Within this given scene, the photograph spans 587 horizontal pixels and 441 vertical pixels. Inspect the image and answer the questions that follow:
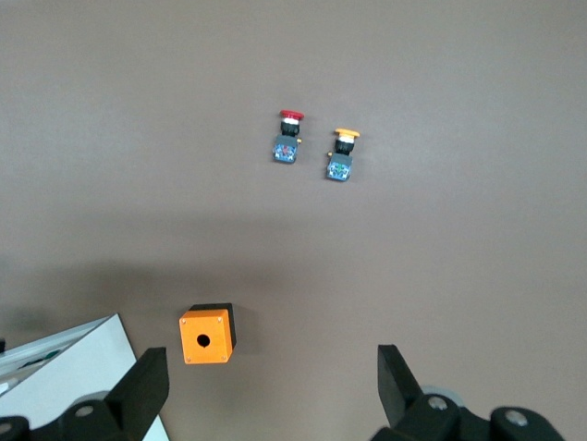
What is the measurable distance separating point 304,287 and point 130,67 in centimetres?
46.4

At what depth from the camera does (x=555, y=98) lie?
0.537 metres

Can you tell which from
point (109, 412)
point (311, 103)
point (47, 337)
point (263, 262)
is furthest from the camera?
point (47, 337)

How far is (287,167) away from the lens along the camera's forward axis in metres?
0.585

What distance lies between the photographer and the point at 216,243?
24.03 inches

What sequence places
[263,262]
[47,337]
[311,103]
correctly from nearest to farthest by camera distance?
[311,103], [263,262], [47,337]

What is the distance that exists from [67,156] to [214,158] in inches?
10.19

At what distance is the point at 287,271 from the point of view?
607 millimetres

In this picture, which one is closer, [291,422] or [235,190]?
[235,190]

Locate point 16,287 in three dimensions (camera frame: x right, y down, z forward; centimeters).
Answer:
(-50.7, 12.3, 65.0)

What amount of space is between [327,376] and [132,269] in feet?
1.287

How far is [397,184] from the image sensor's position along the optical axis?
0.574 metres

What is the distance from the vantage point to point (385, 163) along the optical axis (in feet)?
1.875

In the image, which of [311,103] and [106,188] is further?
[106,188]

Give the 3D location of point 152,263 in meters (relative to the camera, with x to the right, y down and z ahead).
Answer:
(-0.247, 0.076, 0.624)

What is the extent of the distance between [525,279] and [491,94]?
302 mm

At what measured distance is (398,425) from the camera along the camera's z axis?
0.306 feet

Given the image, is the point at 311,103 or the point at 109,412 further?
the point at 311,103

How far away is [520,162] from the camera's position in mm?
554

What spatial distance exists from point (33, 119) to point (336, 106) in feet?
1.679

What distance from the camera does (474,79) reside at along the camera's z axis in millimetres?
543

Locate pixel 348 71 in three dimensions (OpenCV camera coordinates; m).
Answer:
(0.087, -0.232, 0.557)

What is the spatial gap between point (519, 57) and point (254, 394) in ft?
2.309
